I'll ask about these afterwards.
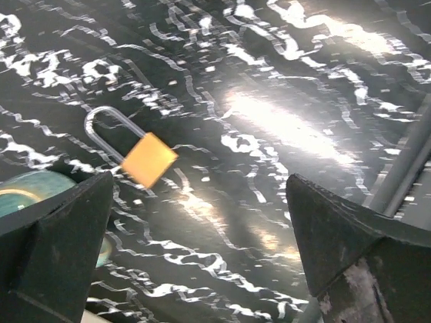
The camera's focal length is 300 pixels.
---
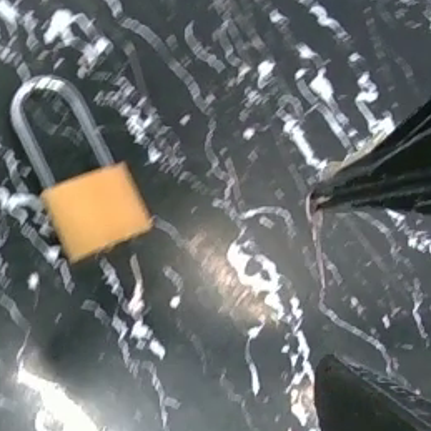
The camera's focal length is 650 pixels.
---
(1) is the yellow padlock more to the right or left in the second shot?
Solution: left
